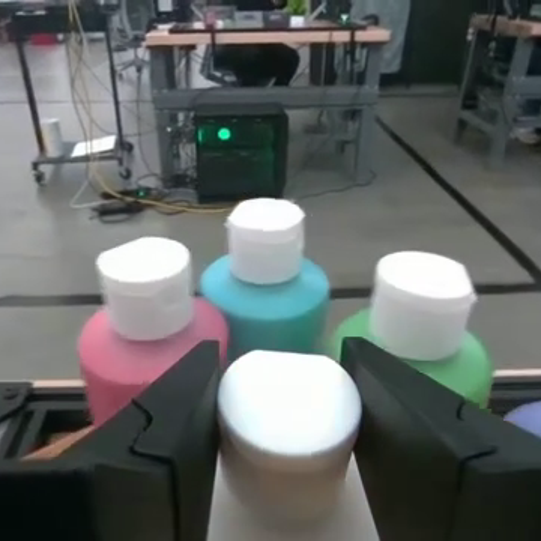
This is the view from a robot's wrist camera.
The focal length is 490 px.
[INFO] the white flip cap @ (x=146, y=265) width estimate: 1.0 in.
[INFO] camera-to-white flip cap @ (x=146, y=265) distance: 5.6 in.
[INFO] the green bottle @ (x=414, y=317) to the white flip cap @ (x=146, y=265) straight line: 3.1 in.
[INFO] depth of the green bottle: 5.3 in.
